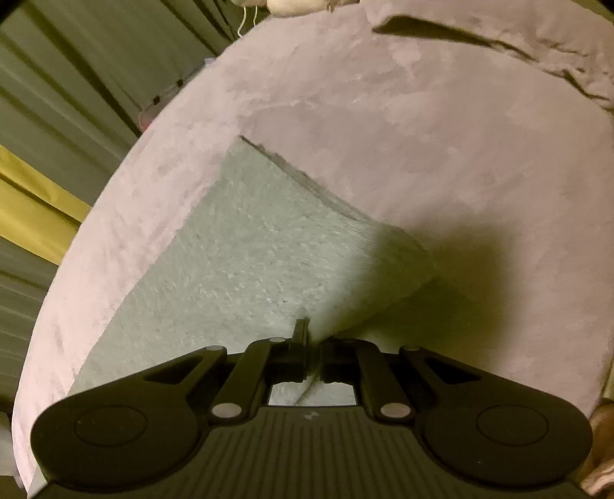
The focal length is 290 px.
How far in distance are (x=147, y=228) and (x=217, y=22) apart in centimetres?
128.6

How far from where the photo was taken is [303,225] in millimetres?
225

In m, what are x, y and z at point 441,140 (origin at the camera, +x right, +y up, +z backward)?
(0.116, 0.105, -0.219)

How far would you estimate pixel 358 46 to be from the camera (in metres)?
0.309

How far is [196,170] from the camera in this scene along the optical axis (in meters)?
0.317

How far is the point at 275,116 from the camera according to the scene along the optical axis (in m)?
0.305

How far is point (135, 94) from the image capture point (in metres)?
0.929

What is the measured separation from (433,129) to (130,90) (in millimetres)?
1282

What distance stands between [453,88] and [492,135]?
0.074m

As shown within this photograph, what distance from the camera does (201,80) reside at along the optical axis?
456mm

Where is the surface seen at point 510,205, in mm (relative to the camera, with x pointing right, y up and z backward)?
(156, 41, -180)

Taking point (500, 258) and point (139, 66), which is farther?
point (139, 66)

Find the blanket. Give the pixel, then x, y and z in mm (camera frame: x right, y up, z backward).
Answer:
(441, 134), at (118, 112, -221)

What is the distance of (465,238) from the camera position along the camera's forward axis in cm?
18.7

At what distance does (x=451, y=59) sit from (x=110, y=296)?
50.7 centimetres

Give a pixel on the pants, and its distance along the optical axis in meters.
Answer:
(246, 246), 0.236 meters

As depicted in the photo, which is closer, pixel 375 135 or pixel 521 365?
pixel 521 365

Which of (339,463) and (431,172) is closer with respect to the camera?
(339,463)

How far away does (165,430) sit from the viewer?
0.045 meters
